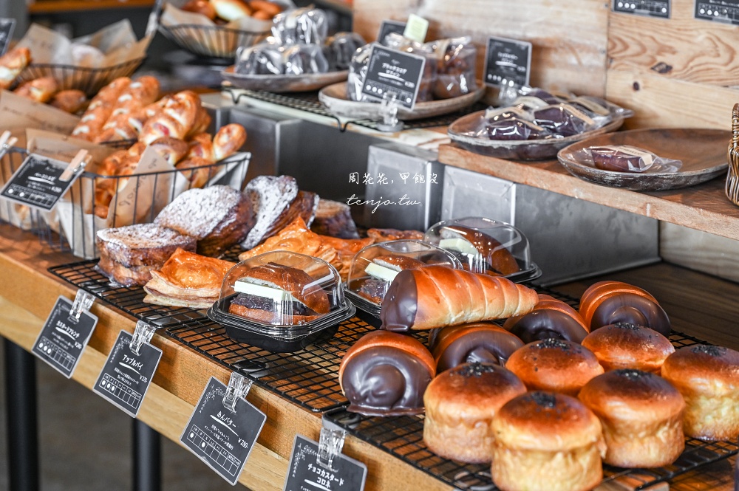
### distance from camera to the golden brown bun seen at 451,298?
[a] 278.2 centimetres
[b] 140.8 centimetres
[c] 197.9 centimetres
b

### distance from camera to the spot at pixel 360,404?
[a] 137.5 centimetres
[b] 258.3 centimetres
a

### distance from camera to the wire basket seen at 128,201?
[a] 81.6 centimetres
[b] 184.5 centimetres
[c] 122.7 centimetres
b

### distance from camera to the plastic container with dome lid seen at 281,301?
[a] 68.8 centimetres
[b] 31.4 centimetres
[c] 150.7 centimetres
c

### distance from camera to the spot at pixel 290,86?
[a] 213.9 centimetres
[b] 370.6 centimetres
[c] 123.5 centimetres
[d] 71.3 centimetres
a

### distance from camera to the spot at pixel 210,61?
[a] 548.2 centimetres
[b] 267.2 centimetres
b

